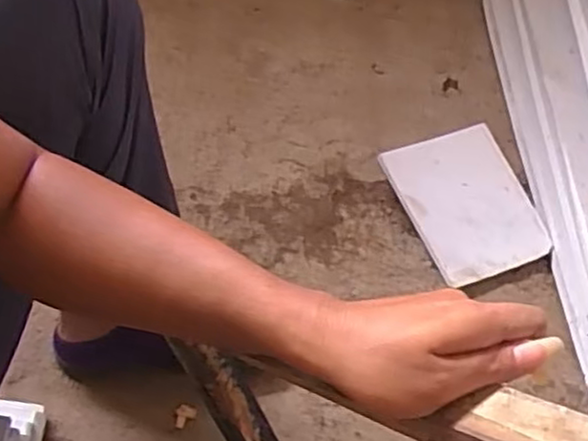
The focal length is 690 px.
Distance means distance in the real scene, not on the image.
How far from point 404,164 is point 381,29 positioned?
0.874 feet

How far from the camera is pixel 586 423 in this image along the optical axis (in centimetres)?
34.2

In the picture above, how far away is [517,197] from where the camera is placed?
1.00 m

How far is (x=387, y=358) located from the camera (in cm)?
37.8

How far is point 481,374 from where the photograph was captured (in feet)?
1.24

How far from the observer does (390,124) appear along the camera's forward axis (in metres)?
1.05

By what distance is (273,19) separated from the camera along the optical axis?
1108 mm

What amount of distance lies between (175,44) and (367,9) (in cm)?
32.8

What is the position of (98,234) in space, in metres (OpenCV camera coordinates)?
(-0.121, 0.009, 0.426)

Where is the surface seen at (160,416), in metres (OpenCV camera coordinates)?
(-0.156, 0.230, 0.809)

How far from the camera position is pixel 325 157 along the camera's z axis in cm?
101.0

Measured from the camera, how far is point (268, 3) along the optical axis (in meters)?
1.12

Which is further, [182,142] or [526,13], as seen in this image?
[526,13]

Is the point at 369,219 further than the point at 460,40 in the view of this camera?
No

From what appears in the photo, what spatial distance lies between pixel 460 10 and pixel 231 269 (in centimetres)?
89.4

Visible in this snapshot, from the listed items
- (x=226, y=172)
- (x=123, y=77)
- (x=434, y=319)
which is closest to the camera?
(x=434, y=319)

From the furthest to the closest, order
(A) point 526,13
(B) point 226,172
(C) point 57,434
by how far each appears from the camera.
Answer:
(A) point 526,13 → (B) point 226,172 → (C) point 57,434

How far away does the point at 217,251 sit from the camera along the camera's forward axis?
16.88 inches

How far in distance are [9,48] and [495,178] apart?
726mm

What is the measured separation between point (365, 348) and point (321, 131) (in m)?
0.68

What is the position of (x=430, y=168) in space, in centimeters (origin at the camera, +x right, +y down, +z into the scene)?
(19.9, -7.6, 101.4)

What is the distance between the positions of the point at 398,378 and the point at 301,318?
6.5cm
